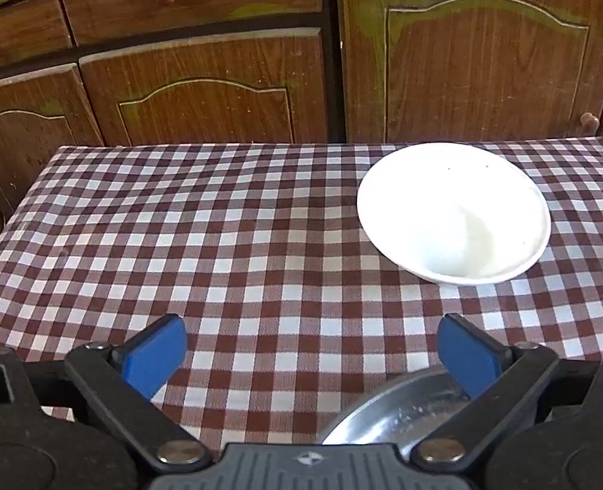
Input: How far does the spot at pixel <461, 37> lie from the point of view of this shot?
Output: 18.6 inches from the camera.
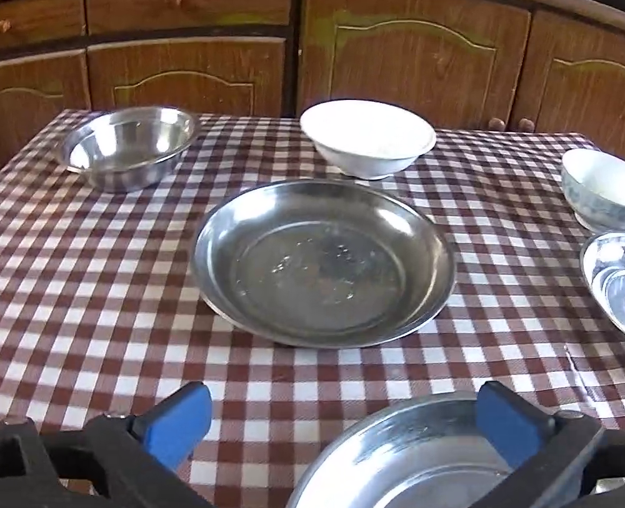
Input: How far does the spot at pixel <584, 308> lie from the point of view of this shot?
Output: 14.4 inches from the camera.
